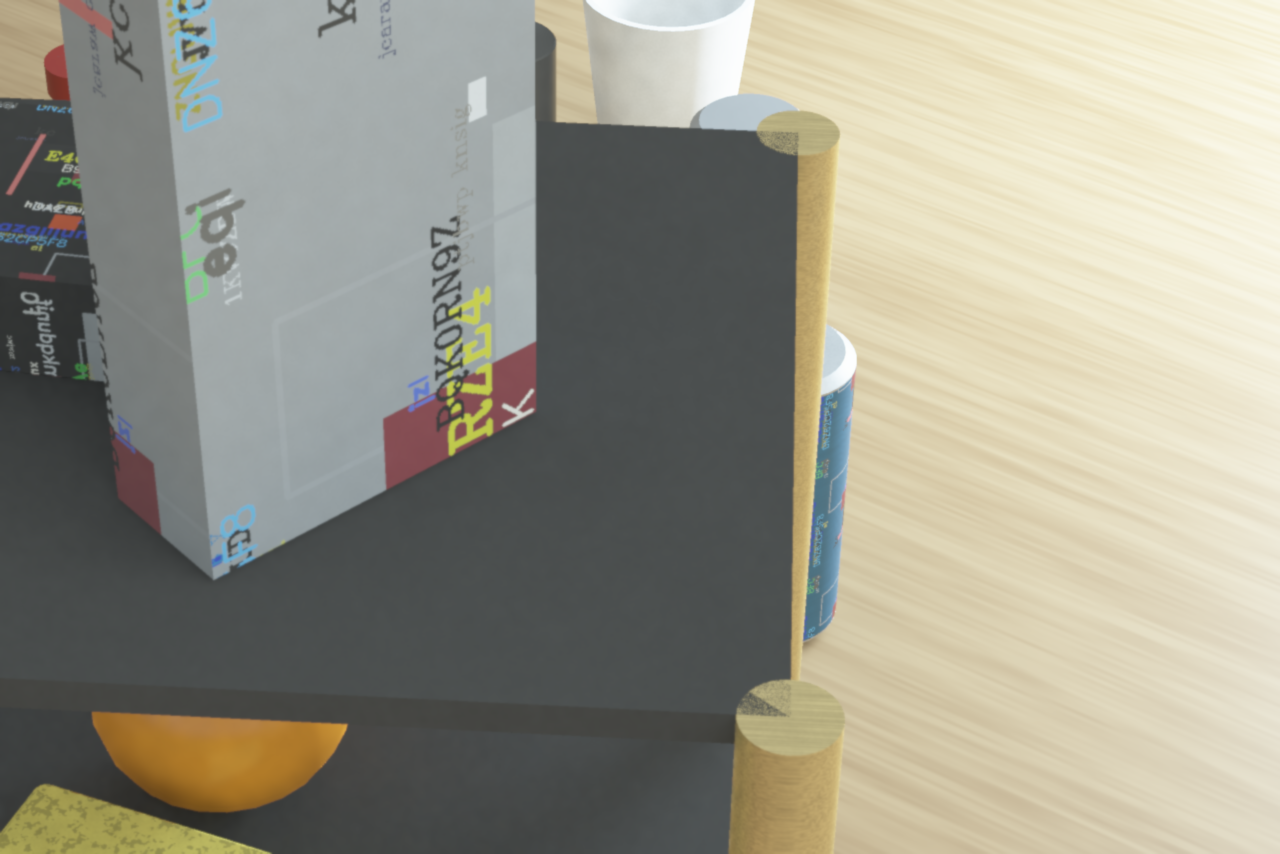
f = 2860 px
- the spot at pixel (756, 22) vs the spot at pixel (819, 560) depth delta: 0.42 meters
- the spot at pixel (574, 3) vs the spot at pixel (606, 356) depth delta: 0.89 meters
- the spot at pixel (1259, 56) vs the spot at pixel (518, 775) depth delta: 0.71 meters
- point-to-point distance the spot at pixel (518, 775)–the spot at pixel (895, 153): 0.69 meters
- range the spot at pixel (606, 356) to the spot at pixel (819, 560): 0.47 meters
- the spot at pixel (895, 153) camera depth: 1.45 meters
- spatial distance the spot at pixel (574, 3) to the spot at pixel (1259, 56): 0.37 meters
